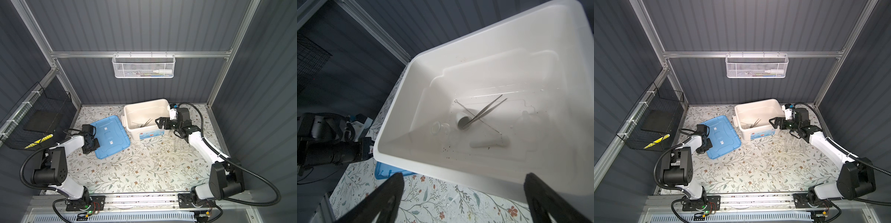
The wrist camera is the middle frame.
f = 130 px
viewer distance to the cream plastic box near (504,42): 228mm
required lateral move for the cream plastic box near (504,42): Right
the small white mortar near (462,119) along-axis offset from the fingertips: 229mm
